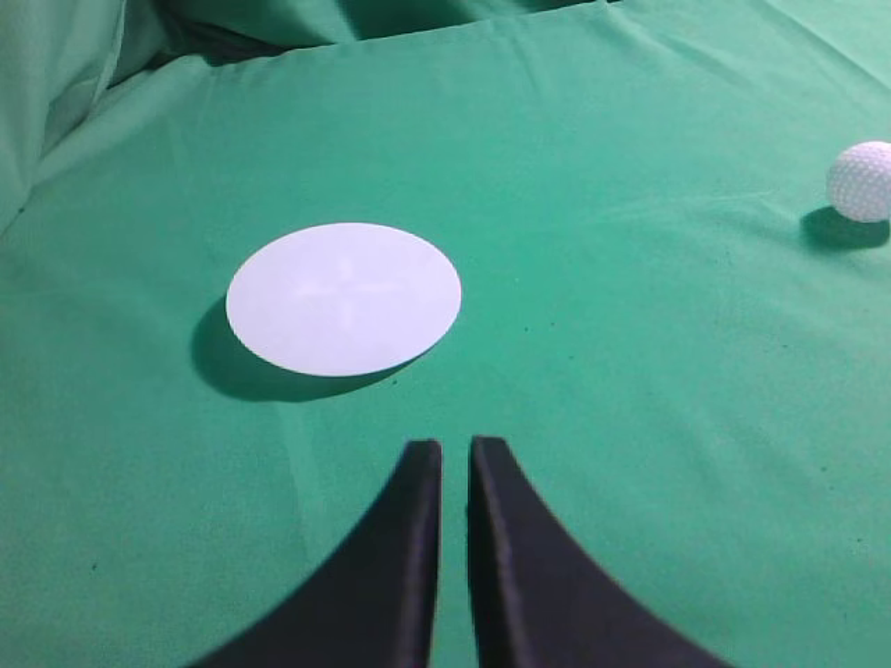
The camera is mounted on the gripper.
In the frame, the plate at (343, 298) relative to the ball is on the left.
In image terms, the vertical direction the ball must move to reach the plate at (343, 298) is down.
